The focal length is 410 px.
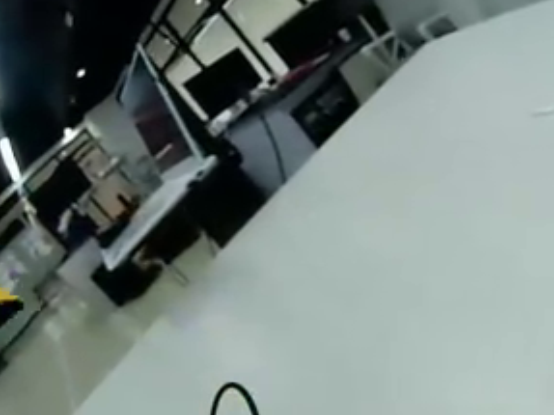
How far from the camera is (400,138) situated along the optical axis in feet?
1.847

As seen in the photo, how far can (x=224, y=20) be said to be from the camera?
413.1cm

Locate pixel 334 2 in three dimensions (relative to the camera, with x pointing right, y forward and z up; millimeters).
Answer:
(360, 2270, 1263)

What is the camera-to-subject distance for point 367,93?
2365 mm

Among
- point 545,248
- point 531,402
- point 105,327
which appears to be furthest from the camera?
point 105,327

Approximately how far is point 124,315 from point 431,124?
11.013 feet

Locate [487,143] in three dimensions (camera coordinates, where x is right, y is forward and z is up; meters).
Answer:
(0.224, 0.392, 0.072)

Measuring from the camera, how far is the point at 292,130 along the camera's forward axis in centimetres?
221.1

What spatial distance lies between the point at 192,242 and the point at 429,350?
3.750 metres

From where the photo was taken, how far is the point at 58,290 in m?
4.847

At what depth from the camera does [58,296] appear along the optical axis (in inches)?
190.02

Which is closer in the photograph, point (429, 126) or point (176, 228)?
point (429, 126)

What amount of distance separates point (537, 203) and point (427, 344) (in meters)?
0.144

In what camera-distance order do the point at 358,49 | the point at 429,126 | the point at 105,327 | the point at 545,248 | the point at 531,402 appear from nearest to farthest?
the point at 531,402 < the point at 545,248 < the point at 429,126 < the point at 358,49 < the point at 105,327

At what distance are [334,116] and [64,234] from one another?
2.858 m

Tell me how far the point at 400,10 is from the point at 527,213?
227.1 centimetres

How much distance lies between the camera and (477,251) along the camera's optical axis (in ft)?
0.903

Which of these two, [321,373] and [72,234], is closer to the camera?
[321,373]

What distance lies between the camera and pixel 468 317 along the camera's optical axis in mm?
233

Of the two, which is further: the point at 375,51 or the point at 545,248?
the point at 375,51

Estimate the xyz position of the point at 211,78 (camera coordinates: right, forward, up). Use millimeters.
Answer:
(-451, 2739, 913)

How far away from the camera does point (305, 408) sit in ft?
0.839

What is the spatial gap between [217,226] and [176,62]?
9.936ft
